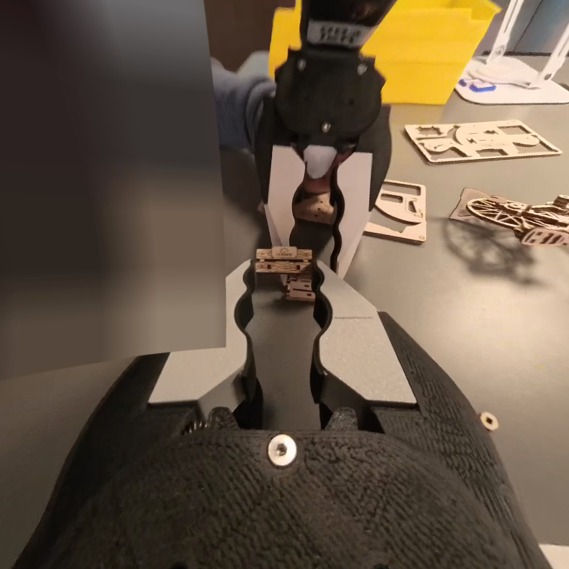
Input: Need the closer of the wheeled wooden model at pixel (517, 215) and the yellow bin at pixel (415, 55) to the camera.
Output: The wheeled wooden model.
Input: Give me the depth of point (258, 513).
Output: 42 mm.
Input: Looking at this photo, what's the depth of point (506, 426)?
Output: 138 mm.
Input: What's the range from the camera to point (407, 189)?
Output: 265 mm.
Input: Depth of point (558, 394) from the viewer?
Output: 147 mm.
Input: Quick one: depth of point (305, 113)?
Output: 163 mm.
Input: In this picture, how far from the camera is point (499, 233)?
Output: 223 mm.
Input: Measure how far the yellow bin at pixel (415, 55) and point (427, 283) are from each other.
Output: 354 mm.
